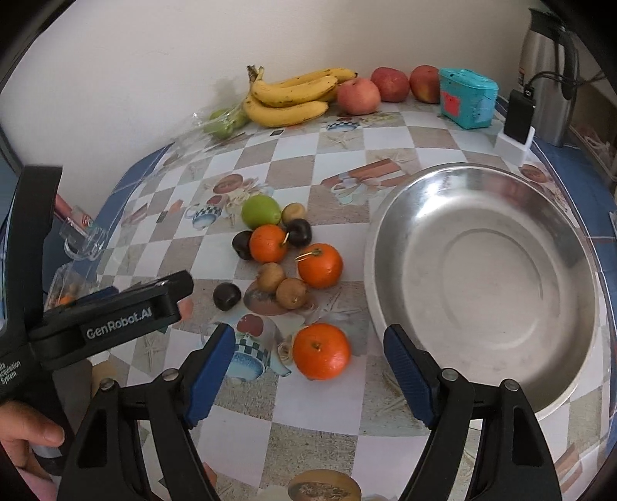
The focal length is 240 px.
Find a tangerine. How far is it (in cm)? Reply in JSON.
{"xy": [322, 350], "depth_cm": 14.2}
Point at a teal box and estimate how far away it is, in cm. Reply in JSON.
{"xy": [467, 94], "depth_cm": 20.6}
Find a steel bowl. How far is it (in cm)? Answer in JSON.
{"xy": [474, 261], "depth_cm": 17.0}
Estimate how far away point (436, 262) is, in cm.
18.0
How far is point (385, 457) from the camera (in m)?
0.118
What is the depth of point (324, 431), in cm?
14.0
